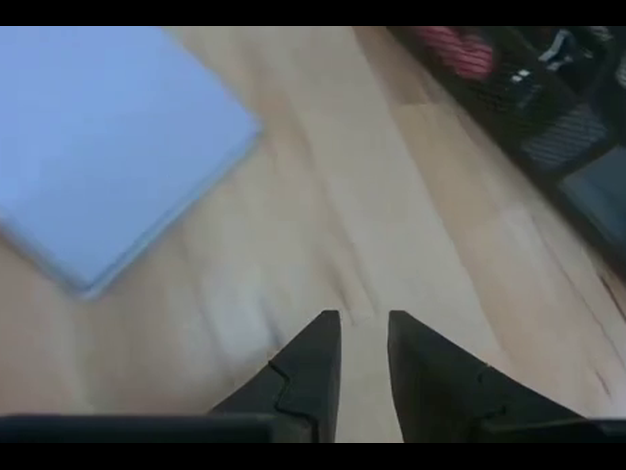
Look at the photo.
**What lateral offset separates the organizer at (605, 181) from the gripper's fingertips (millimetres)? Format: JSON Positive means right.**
{"right_mm": 138}

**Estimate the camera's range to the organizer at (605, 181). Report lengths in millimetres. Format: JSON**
{"estimate_mm": 230}

